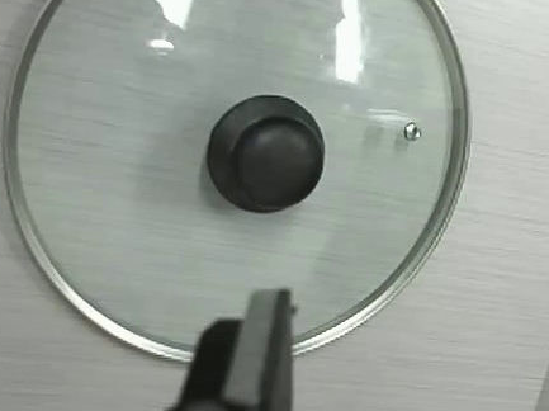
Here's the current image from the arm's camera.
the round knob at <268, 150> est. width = 5.8 cm
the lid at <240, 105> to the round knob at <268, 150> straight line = 2.9 cm
